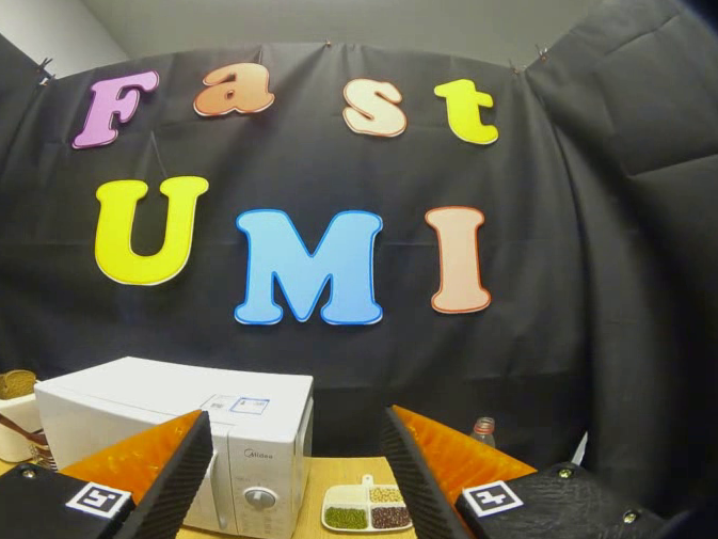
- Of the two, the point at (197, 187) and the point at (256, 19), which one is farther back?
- the point at (256, 19)
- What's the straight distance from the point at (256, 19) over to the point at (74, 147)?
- 1889 mm
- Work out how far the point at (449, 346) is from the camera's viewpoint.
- 808 mm
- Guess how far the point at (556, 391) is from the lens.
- 787 mm
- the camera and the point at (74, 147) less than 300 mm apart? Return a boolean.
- false
